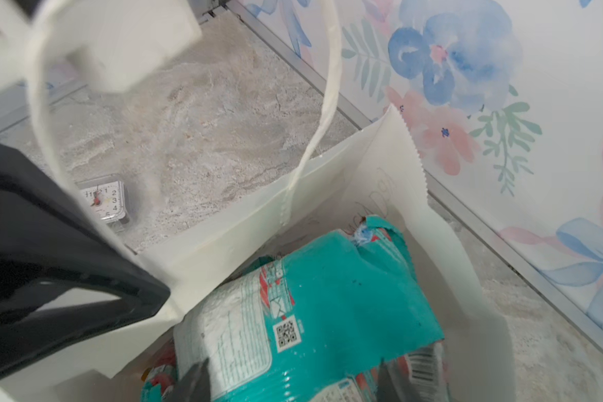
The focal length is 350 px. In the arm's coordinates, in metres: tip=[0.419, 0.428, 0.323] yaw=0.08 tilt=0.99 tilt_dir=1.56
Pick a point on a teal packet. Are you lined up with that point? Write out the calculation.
Teal packet: pixel (298, 329)
Spot straight below the gripper: (270, 388)
Gap right in the image ~ 0.013 m
Gap up in the image ~ 0.022 m
Image right, in the arm's axes = (cos(yaw), sin(yaw)) = (cos(0.08), sin(0.08)) = (0.997, 0.080)
Image up, in the arm's axes = (-sin(yaw), cos(yaw)) = (-0.080, 0.997)
Move = gap right * image right + gap up * image up = 0.013 * (0.997, 0.080) + 0.022 * (-0.080, 0.997) = (0.011, 0.023) m
New position = tip + move = (0.419, 0.428) + (0.011, 0.023) = (0.430, 0.451) m
Length of the move = sqrt(0.011**2 + 0.023**2) = 0.025 m
Lined up (within 0.02 m)? 0.025 >= 0.02, so no
